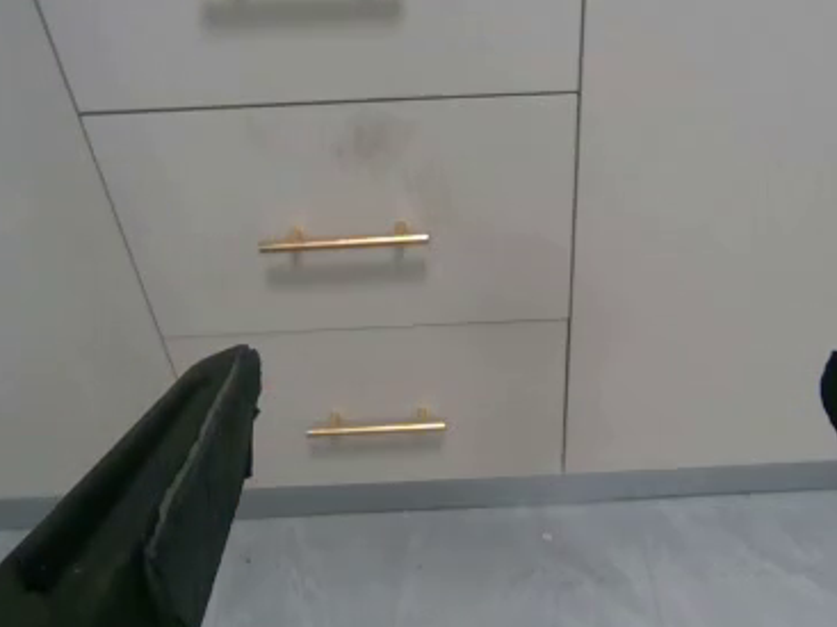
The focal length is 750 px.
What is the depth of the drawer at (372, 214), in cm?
70.6
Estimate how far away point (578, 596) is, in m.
0.856
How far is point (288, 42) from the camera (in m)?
0.598
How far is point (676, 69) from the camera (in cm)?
64.4
